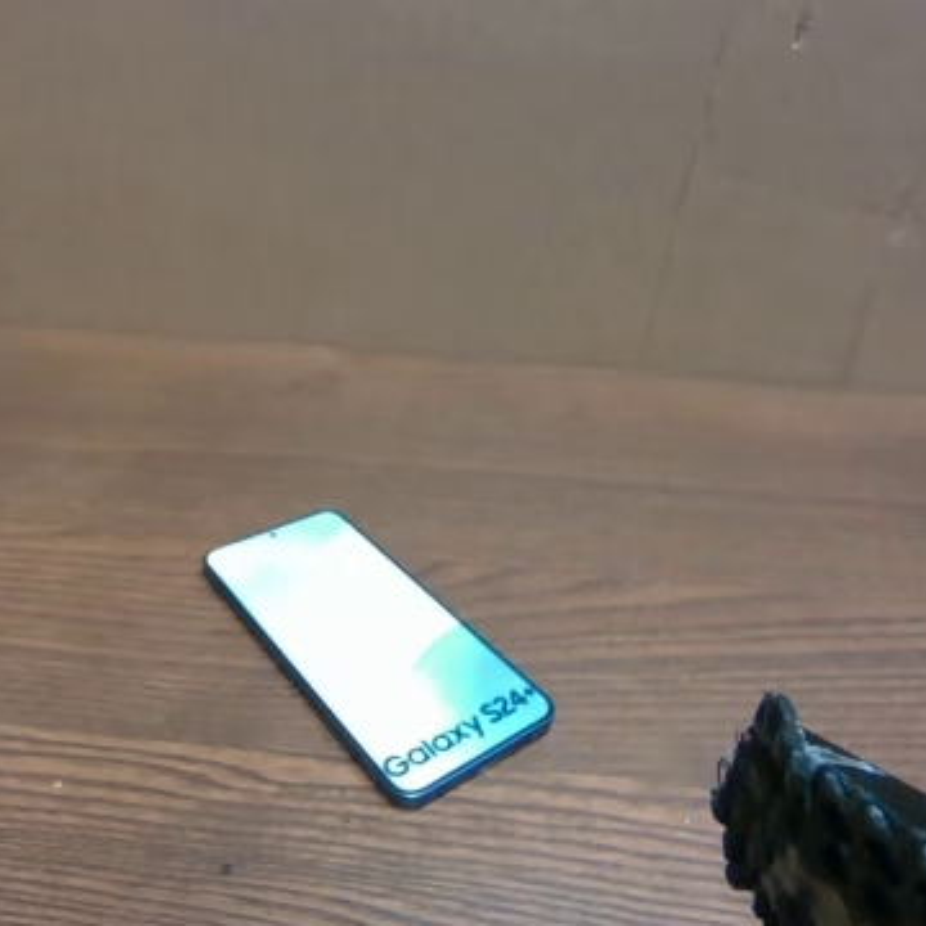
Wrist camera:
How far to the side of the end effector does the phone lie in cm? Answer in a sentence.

Laterally, the phone lies away from the gripper tips by 2.9 cm to the right.

